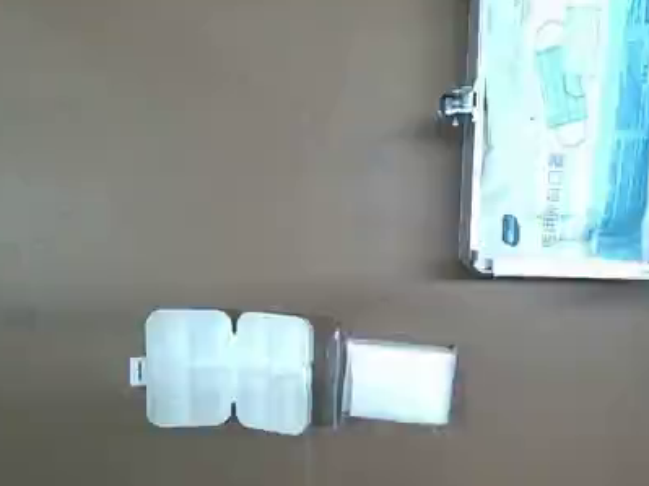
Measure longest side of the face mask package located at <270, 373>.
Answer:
approximately 0.294 m
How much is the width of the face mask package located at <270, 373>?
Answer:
approximately 0.111 m
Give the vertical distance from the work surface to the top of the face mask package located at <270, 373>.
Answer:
approximately 0.027 m
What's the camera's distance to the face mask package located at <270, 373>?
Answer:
approximately 0.581 m
